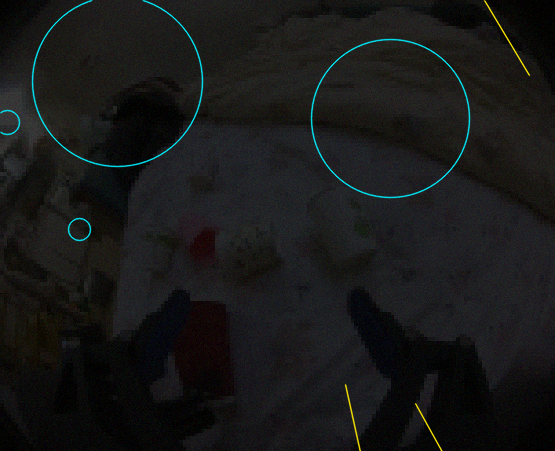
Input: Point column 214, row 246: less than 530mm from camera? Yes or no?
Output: yes
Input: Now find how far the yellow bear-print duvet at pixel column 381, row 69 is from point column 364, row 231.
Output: around 422mm
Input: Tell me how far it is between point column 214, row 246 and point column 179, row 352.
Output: around 172mm
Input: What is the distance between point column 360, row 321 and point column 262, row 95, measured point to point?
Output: around 529mm
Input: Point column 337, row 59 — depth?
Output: around 496mm
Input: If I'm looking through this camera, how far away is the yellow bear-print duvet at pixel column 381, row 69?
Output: around 334mm
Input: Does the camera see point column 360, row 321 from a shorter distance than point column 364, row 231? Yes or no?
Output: yes
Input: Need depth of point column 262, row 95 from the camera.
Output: around 455mm
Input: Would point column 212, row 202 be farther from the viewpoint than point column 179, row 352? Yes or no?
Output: yes
